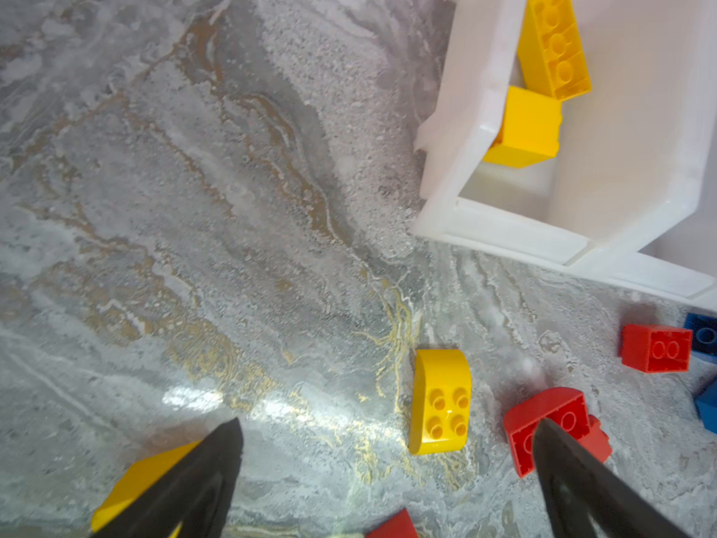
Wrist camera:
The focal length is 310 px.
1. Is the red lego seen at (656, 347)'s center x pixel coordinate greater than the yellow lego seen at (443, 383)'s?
Yes.
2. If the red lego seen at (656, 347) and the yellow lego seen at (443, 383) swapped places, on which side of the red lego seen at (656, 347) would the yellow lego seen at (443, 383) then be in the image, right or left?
Right.
